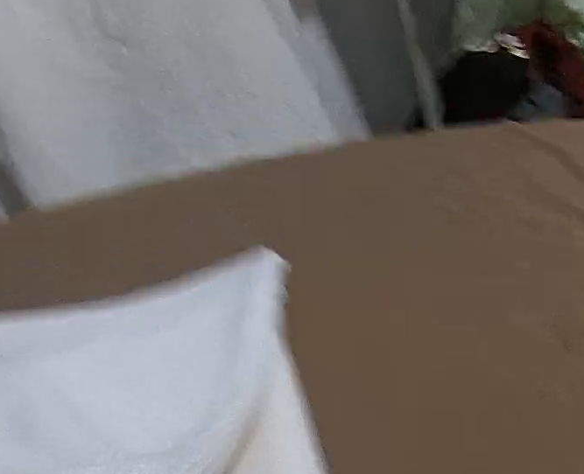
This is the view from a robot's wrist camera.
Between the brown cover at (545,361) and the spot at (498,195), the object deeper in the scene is the spot at (498,195).
